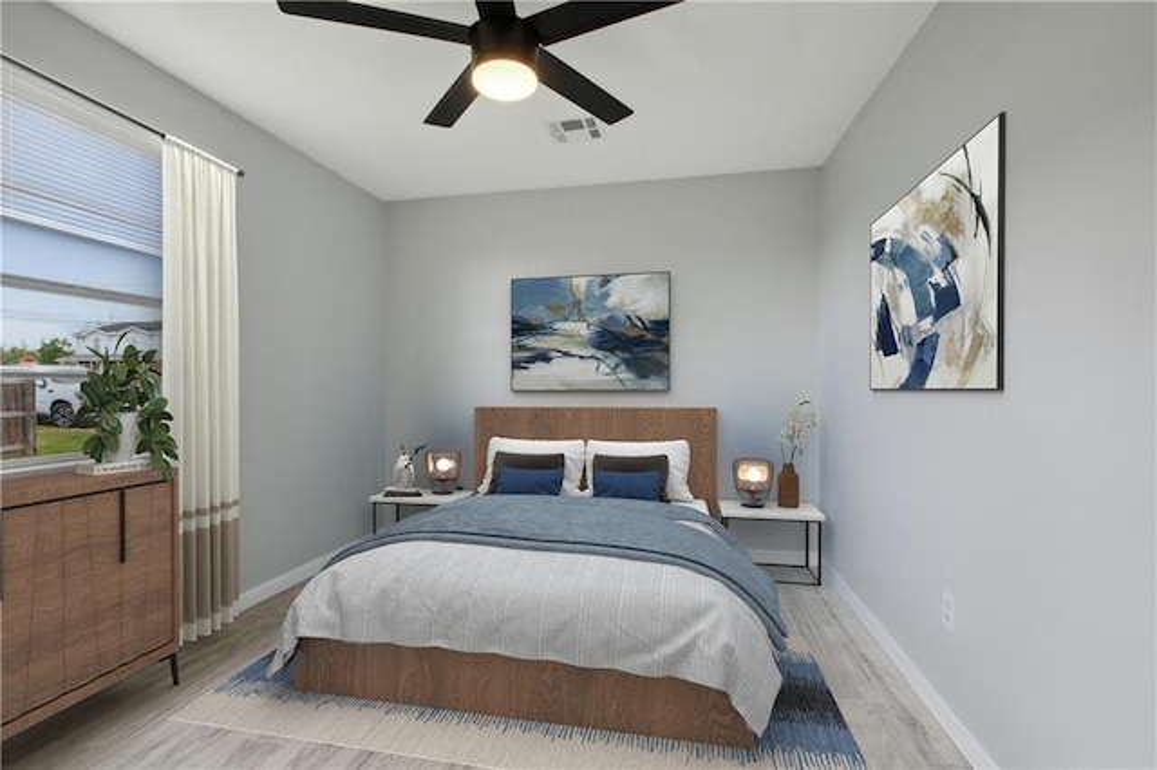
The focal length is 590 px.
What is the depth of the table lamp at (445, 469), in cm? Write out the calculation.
Opposite edges: (443, 450), (443, 494)
Actual span ≈ 33.1 cm
Span in pixels = 494 - 450 = 44 px
Depth = focal length × actual span / span in pixels = 590 × 33.1 / 44 = 443.8 cm
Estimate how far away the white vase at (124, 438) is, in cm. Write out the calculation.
Opposite edges: (129, 412), (118, 463)
Actual span ≈ 21.2 cm
Span in pixels = √((129 - 118)² + (463 - 412)²) = 52 px
Depth = focal length × actual span / span in pixels = 590 × 21.2 / 52 = 240.5 cm
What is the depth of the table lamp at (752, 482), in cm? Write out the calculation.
Opposite edges: (753, 457), (753, 508)
Actual span ≈ 33.9 cm
Span in pixels = 508 - 457 = 51 px
Depth = focal length × actual span / span in pixels = 590 × 33.9 / 51 = 392.2 cm
